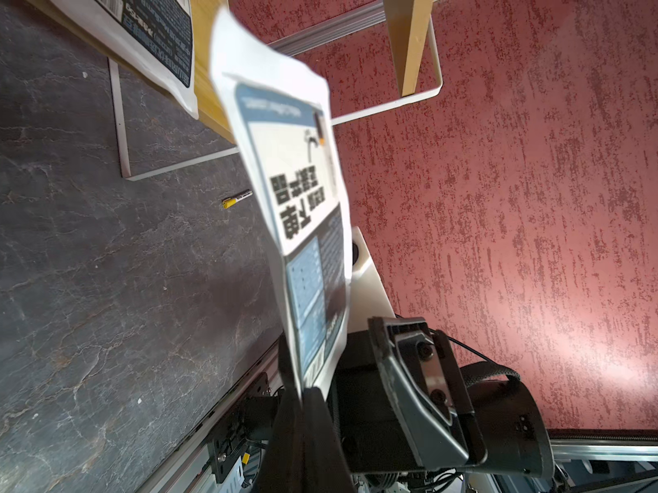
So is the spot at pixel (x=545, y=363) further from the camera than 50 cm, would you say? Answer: Yes.
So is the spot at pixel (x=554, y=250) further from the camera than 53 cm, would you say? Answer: Yes.
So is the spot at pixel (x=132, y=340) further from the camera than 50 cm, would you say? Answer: No.
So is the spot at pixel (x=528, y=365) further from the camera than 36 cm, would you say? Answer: Yes.
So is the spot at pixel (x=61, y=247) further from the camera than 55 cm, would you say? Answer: No.
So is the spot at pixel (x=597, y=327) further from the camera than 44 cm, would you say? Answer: Yes.
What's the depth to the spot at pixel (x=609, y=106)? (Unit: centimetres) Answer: 65.4
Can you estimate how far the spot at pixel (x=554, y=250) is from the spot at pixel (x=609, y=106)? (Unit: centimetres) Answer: 30.5
